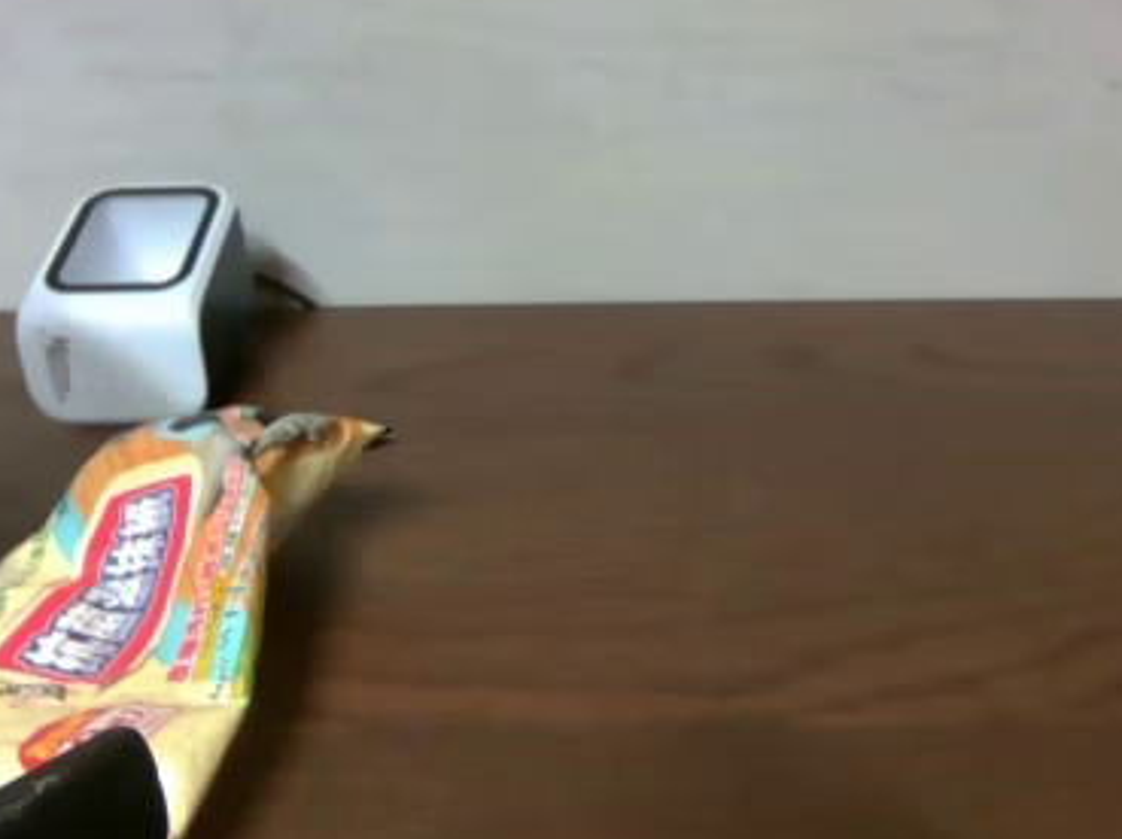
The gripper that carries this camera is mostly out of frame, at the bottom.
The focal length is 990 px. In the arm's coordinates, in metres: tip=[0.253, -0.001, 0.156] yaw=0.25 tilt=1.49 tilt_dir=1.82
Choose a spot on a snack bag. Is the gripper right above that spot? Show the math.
Snack bag: pixel (110, 630)
Going straight down, the gripper lands: below the image
Error right in the image ~ -0.171 m
Error up in the image ~ 0.174 m
Image right, in the arm's axes = (cos(yaw), sin(yaw)) = (cos(0.25), sin(0.25)) = (0.969, 0.247)
Image up, in the arm's axes = (-sin(yaw), cos(yaw)) = (-0.247, 0.969)
Move = error right * image right + error up * image up = -0.171 * (0.969, 0.247) + 0.174 * (-0.247, 0.969) = (-0.209, 0.126) m
New position = tip + move = (0.253, -0.001) + (-0.209, 0.126) = (0.044, 0.125) m
Distance to move = sqrt((-0.209)**2 + 0.126**2) = 0.244 m
Lined up (within 0.02 m)? 0.244 >= 0.02, so no
